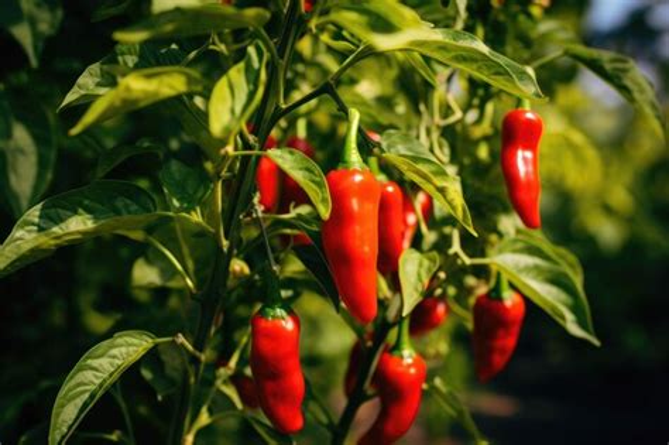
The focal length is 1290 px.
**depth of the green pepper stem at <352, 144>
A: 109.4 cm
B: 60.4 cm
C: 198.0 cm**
B

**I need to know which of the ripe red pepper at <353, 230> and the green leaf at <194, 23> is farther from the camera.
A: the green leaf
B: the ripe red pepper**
B

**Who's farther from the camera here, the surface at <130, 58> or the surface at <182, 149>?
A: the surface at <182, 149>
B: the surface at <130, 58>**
A

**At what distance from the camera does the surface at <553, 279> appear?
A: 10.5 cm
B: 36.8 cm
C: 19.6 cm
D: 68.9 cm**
D

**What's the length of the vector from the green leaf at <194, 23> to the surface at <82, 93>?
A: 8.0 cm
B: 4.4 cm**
A

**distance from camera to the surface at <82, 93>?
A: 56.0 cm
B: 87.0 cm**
A

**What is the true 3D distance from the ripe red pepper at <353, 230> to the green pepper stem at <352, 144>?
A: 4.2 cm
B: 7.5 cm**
A

